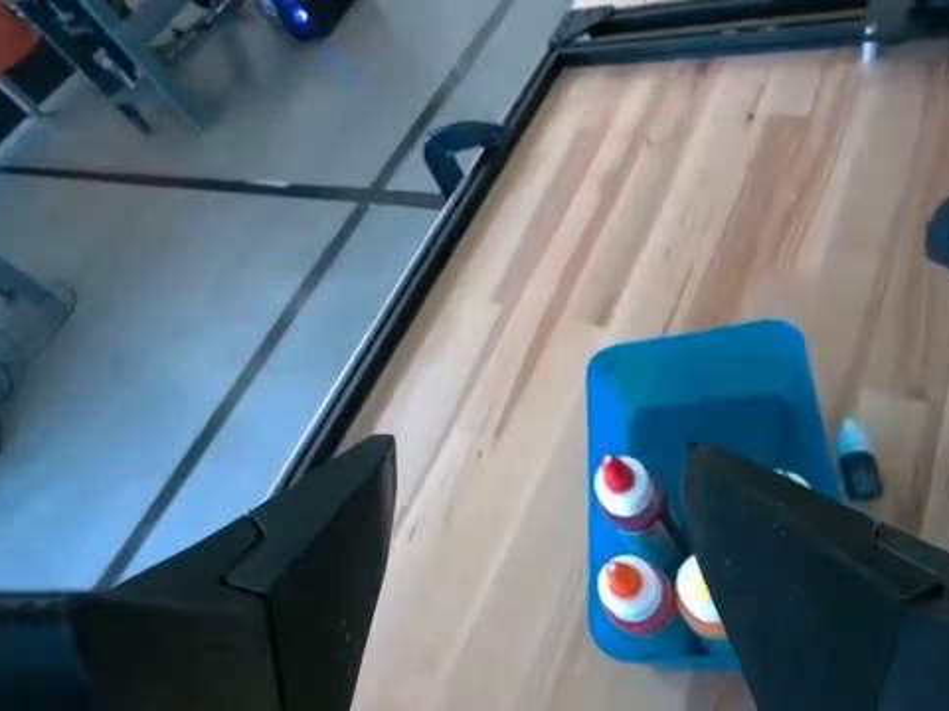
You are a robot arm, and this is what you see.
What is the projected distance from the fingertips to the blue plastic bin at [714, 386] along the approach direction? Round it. The blue plastic bin at [714, 386]: 29 centimetres.
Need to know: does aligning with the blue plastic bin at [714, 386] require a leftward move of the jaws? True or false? False.
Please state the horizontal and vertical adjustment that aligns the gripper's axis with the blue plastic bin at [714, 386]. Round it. It's 13 centimetres to the right and 10 centimetres down in the gripper's frame.
